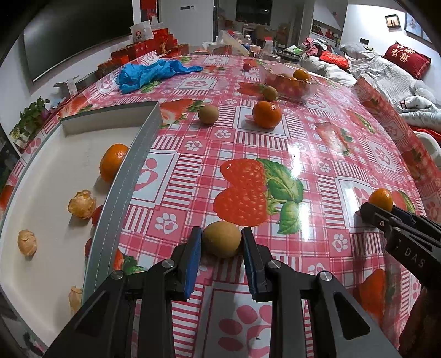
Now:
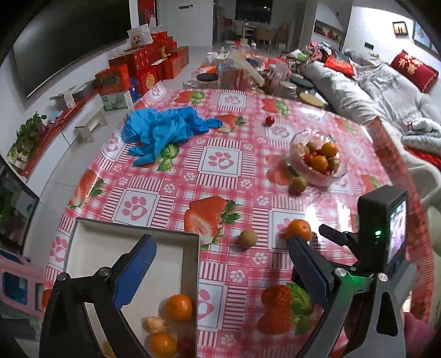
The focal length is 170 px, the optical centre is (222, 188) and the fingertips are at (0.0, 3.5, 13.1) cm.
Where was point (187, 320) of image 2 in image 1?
[117, 169]
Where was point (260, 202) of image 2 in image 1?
[227, 102]
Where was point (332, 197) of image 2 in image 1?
[310, 110]
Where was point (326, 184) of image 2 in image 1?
[301, 99]
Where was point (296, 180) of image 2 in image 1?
[266, 89]
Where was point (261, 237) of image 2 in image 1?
[226, 120]
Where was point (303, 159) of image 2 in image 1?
[275, 79]
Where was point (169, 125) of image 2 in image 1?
[156, 65]
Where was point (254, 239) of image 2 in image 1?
[217, 116]
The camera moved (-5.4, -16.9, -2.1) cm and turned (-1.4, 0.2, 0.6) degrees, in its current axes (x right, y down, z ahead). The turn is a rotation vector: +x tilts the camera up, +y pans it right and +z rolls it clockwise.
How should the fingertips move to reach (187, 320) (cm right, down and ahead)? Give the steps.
Same point in image 1: (117, 169)
Lens distortion: too large to triangulate
Depth by eye ≈ 14.7 cm
Right of the camera ≈ -3.9 cm
Down from the camera ≈ 14.9 cm
Offset = (right, down, depth) - fingertips = (-3.9, 14.9, 14.7) - (0.0, 3.5, 13.1) = (-3.9, 11.4, 1.6) cm
Between the fingers? no
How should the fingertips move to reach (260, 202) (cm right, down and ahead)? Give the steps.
Same point in image 1: (227, 102)
Lens distortion: too large to triangulate
Depth by eye ≈ 26.8 cm
Right of the camera = (x - centre x) × depth / focal length = (260 - 222) × 26.8 / 170 = 6.0 cm
Down from the camera = (y - centre y) × depth / focal length = (202 - 188) × 26.8 / 170 = 2.2 cm
Offset = (right, down, depth) - fingertips = (6.0, 2.2, 26.8) - (0.0, 3.5, 13.1) = (6.0, -1.3, 13.7) cm
Between the fingers? no
